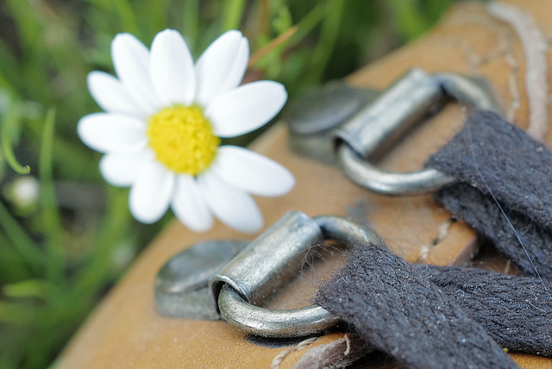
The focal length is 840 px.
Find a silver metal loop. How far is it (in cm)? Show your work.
Position in the image: (291, 316)
Endpoints: (247, 332), (366, 228)
Size in the image = √((366 − 247)² + (332 − 228)²) = 158 px
Physical size ≈ 1.4 cm
Distance from the camera = focal length × physical size ÷ size in the image = 840 × 1.4 ÷ 158 = 7.4 cm
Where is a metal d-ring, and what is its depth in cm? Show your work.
Position in the image: (398, 122)
Endpoints: (348, 176), (467, 78)
Size in the image = √((467 − 348)² + (176 − 78)²) = 154 px
Physical size ≈ 1.6 cm
Distance from the camera = focal length × physical size ÷ size in the image = 840 × 1.6 ÷ 154 = 8.7 cm
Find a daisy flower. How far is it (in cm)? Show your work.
Position in the image: (184, 131)
Endpoints: (111, 45), (261, 226)
Size in the image = √((261 − 111)² + (226 − 45)²) = 235 px
Physical size ≈ 2.3 cm
Distance from the camera = focal length × physical size ÷ size in the image = 840 × 2.3 ÷ 235 = 8.2 cm
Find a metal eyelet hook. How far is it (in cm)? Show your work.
Position in the image: (277, 272)
Endpoints: (228, 322), (344, 218)
Size in the image = √((344 − 228)² + (322 − 218)²) = 156 px
Physical size ≈ 1.4 cm
Distance from the camera = focal length × physical size ÷ size in the image = 840 × 1.4 ÷ 156 = 7.5 cm
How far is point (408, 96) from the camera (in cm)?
8.9
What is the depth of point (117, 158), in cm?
8.5
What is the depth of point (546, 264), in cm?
7.6
